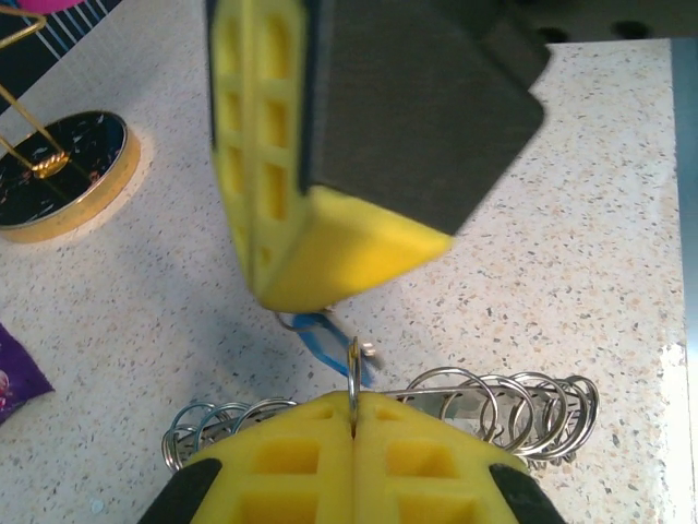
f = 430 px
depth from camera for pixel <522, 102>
8.0 centimetres
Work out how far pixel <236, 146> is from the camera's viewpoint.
8.9 centimetres
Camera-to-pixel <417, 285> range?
26.5 centimetres
